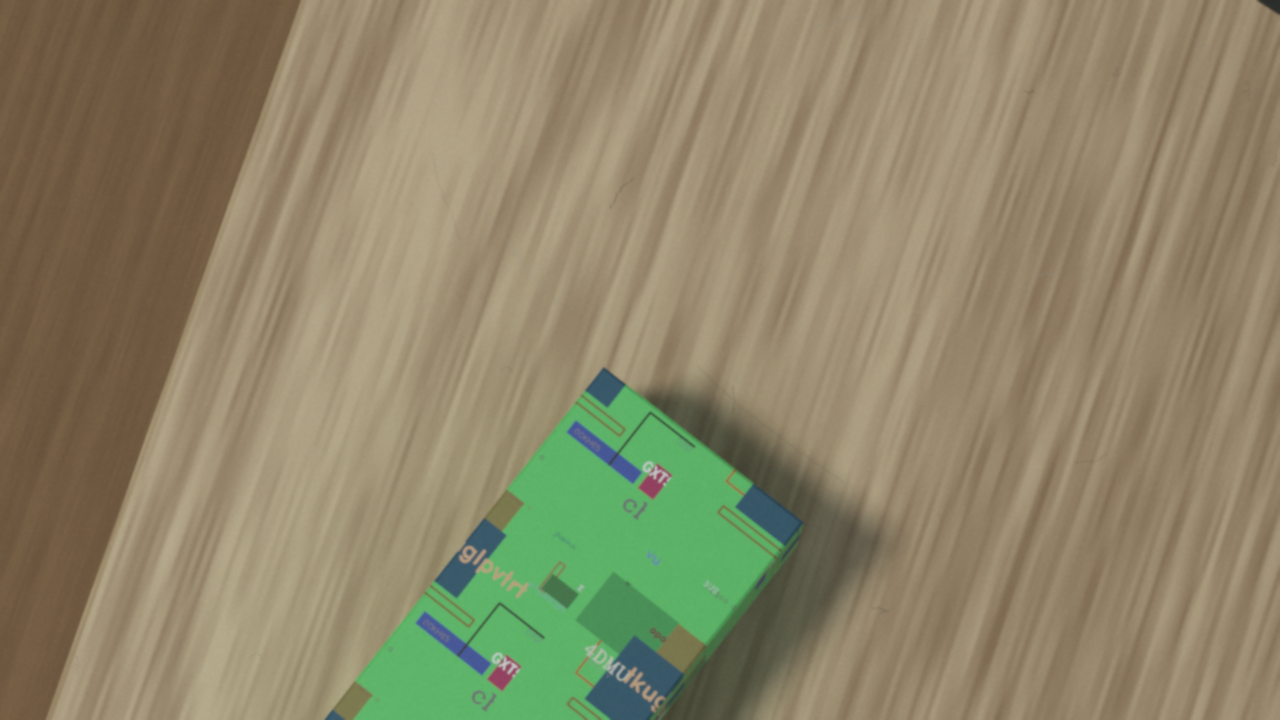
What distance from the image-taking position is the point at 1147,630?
1475 millimetres

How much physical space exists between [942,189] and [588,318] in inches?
4.48

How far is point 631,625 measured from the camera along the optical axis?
1407 mm

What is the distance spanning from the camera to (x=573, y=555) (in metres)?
1.410

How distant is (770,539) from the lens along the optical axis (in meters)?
1.410

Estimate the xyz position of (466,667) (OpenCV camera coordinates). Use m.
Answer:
(-0.049, 0.087, 1.405)

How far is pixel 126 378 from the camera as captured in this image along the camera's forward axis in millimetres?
2173

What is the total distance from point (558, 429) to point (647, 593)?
2.11 inches

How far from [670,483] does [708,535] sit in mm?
18

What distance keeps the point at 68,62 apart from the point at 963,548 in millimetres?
817

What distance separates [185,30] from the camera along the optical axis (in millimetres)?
2194

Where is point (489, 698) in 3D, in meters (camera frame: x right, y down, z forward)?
(-0.043, 0.096, 1.404)

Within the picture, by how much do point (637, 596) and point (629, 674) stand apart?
0.022m

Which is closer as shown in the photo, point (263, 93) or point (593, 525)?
point (593, 525)

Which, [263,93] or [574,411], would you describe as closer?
[574,411]

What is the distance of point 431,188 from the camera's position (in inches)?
58.81

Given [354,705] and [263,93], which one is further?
[263,93]

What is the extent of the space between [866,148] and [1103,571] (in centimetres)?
14.6

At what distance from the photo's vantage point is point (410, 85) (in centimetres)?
149.8

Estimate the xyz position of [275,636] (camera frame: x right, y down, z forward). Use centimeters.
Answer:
(-10.9, 8.3, 147.6)

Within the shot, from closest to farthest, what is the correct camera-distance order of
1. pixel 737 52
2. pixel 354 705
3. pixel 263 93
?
1. pixel 354 705
2. pixel 737 52
3. pixel 263 93

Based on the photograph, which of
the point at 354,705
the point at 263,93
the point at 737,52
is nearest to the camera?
the point at 354,705

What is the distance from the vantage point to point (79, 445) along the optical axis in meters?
2.169
